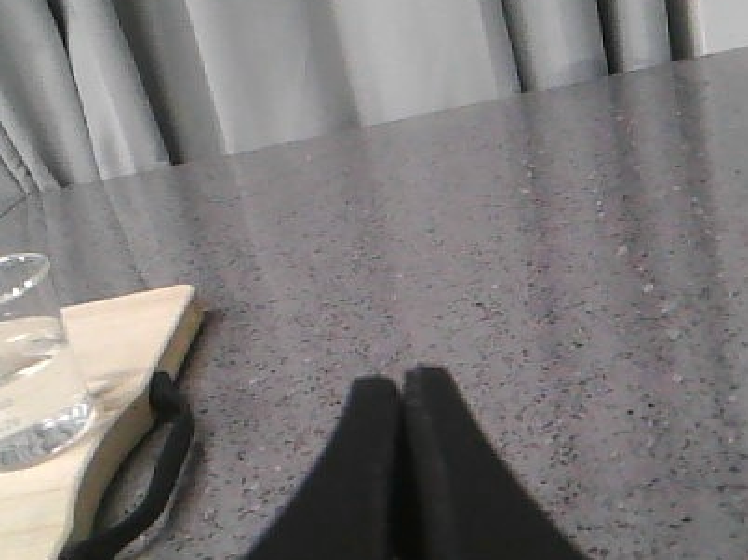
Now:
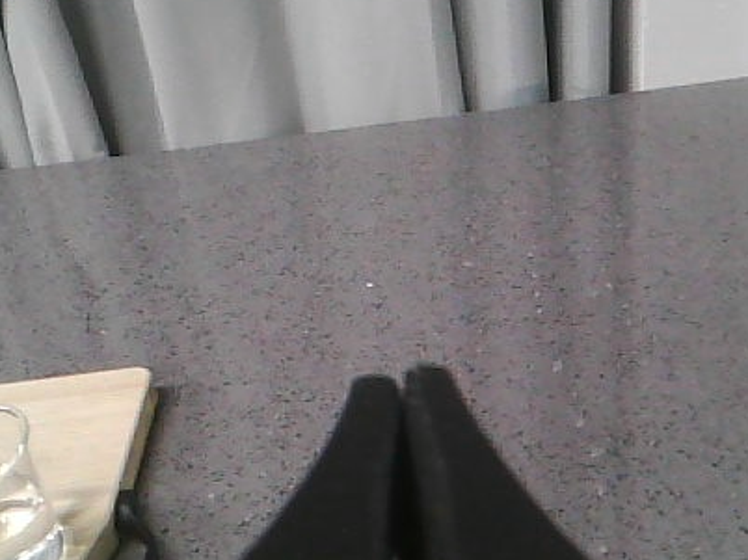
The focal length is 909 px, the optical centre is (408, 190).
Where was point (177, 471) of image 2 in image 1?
[220, 367]
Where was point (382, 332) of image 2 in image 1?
[436, 248]
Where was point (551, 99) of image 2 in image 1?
[611, 72]
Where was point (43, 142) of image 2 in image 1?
[108, 156]
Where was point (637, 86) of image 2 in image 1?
[699, 51]
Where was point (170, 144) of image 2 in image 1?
[229, 148]
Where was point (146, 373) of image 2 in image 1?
[189, 287]
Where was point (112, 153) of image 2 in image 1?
[174, 162]
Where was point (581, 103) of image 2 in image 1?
[642, 71]
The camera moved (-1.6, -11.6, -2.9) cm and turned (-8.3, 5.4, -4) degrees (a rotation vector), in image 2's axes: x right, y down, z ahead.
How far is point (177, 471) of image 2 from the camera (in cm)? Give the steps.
In image 1: (220, 367)
Lens distortion: small
Corrected for the turn = (220, 367) rotated by (8.3, -5.4, 4) degrees = (125, 219)
Shift in y = 219 - 471 = -252 px
Pixels from centre = 219 - 190 = 29 px
Depth = (focal length × move down - pixels from centre × move ahead) / shift = (909 × (-11.6) - 29 × (-2.9)) / (-252) = (-10544.4 - (-84.1)) / (-252) = -10460.3 / (-252) = 41.5 cm
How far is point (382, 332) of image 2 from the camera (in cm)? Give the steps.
In image 1: (436, 248)
Lens distortion: small
Corrected for the turn = (436, 248) rotated by (8.3, -5.4, 4) degrees = (351, 115)
Shift in y = 115 - 332 = -217 px
Pixels from centre = 115 - 190 = -75 px
Depth = (focal length × move down - pixels from centre × move ahead) / shift = (909 × (-11.6) - (-75) × (-2.9)) / (-217) = (-10544.4 - 217.5) / (-217) = -10761.9 / (-217) = 49.6 cm
